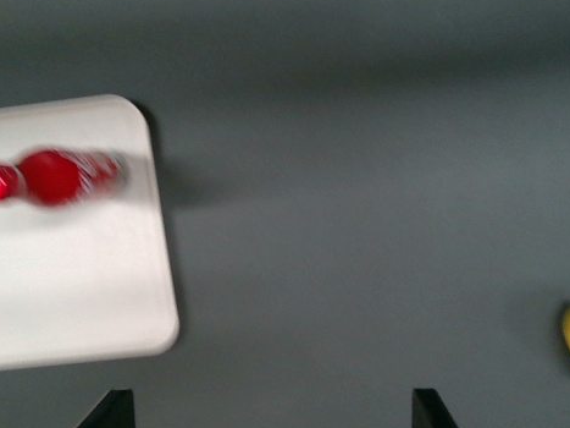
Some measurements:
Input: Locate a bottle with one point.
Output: <45, 177>
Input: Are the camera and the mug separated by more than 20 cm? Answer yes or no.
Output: I don't see any mug in this image.
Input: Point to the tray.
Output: <34, 296>
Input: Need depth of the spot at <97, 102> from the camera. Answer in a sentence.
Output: Seen from the camera, the spot at <97, 102> lies at a depth of 48.3 cm.
